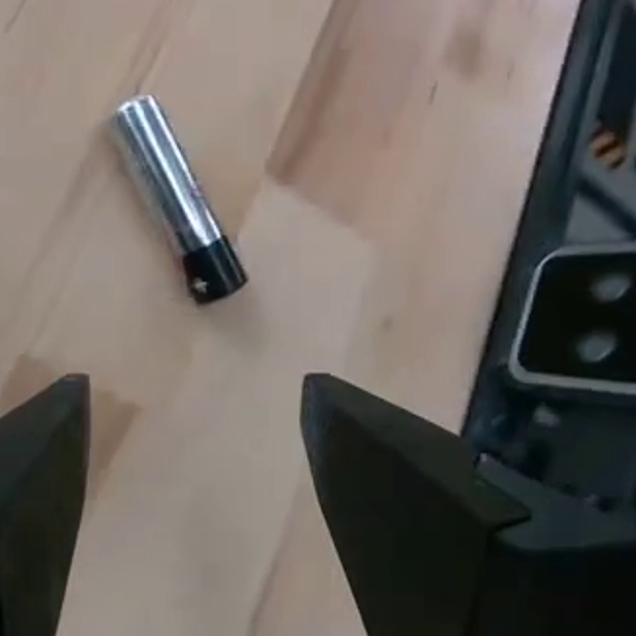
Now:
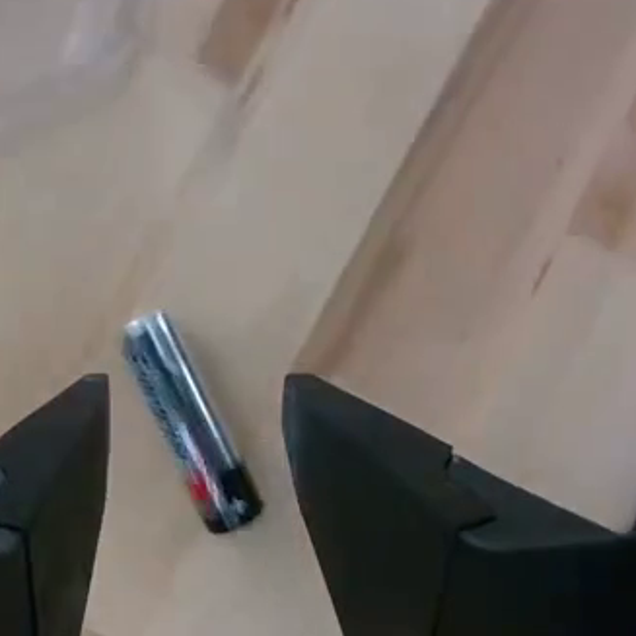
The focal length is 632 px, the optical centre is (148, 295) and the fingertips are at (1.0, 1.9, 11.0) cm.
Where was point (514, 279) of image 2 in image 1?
[416, 95]
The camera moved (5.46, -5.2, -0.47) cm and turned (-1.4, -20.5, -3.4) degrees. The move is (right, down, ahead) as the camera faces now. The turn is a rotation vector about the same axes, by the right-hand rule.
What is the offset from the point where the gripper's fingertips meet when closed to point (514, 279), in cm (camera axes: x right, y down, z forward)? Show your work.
In image 1: (416, 95)
Lens distortion: small
With the camera's turn undone = (416, 95) rotated by (1.4, 20.5, 3.4) degrees = (769, 49)
Disparity in x = 769 - 514 = 255 px
Pixels from centre = 769 - 148 = 621 px
Depth = (focal length * move right - pixels from centre * move ahead) / disparity = (632 * 5.46 - 621 * (-0.47)) / 255 = (3450.72 - (-291.87)) / 255 = 3742.59 / 255 = 14.7 cm
Right of the camera = (x - centre x) * depth / focal length = (514 - 148) * 14.7 / 632 = 8.5 cm
Down from the camera = (y - centre y) * depth / focal length = (279 - 295) * 14.7 / 632 = -0.4 cm
From the fingertips = (right, down, depth) - fingertips = (8.5, -0.4, 14.7) - (1.0, 1.9, 11.0) = (7.5, -2.3, 3.7) cm
Between the fingers? no
